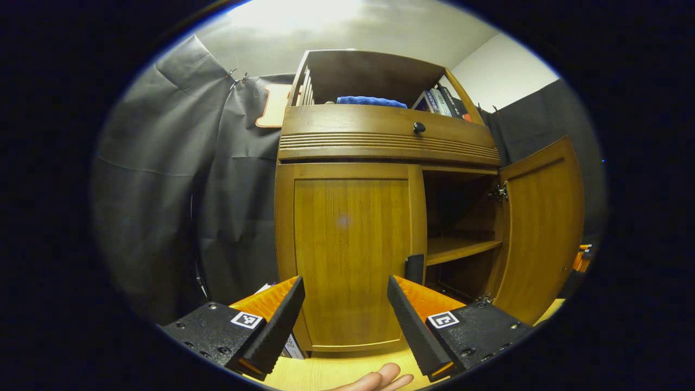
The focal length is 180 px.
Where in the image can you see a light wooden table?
[336, 371]

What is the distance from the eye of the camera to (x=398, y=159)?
31.0 centimetres

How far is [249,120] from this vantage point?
633 millimetres

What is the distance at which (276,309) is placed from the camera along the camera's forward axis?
0.271 ft

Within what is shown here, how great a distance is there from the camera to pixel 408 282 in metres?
0.13

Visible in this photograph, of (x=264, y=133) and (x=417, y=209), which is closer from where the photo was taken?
(x=417, y=209)

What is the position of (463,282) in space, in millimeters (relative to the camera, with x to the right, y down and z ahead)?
(429, 352, 457)

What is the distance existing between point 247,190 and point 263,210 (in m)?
0.11

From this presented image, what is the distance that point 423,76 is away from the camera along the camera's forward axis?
1.673 ft

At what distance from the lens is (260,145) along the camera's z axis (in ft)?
2.07

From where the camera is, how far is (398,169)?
0.991 feet

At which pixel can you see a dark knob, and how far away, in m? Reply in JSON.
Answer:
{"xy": [418, 127], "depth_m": 0.301}

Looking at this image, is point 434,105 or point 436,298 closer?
point 436,298

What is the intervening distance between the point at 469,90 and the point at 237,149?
1.09 metres

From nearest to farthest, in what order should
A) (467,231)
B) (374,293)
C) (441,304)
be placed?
(441,304) → (374,293) → (467,231)

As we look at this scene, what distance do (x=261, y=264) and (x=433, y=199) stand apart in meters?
0.75

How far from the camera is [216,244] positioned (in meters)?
0.47

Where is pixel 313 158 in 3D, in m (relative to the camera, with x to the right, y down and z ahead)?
(-0.058, -0.079, 0.298)

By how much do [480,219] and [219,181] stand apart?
0.90 m
